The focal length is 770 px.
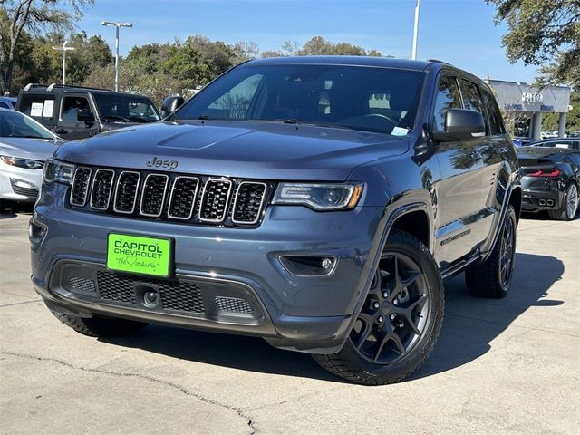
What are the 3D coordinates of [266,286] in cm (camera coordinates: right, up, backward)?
(-11, -32, -350)

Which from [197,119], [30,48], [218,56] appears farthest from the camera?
[218,56]

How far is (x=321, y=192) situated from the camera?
3570 mm

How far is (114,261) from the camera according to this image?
3.69 meters

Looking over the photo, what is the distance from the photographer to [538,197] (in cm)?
1332

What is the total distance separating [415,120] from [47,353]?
8.33 ft

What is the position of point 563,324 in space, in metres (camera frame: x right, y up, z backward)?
(2.02, -0.79, -5.69)

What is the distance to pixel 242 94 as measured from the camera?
5.25 metres

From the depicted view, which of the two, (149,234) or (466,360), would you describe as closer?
(149,234)

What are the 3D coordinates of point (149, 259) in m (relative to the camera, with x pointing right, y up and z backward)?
(-0.66, -0.20, -3.62)

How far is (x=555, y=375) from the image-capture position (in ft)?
14.6

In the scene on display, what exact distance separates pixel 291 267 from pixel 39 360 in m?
1.67

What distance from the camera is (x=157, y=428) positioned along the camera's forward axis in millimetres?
3379

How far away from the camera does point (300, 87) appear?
5.07 meters

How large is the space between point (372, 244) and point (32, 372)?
6.27 feet

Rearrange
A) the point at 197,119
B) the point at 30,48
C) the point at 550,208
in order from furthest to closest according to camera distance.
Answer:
the point at 30,48
the point at 550,208
the point at 197,119

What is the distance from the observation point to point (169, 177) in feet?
12.2

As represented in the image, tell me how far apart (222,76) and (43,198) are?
76.6 inches

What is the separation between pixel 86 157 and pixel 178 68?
6630 centimetres

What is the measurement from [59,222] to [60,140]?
8.14 meters

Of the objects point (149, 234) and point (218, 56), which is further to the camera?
point (218, 56)

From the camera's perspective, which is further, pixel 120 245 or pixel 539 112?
pixel 539 112

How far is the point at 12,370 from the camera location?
407cm
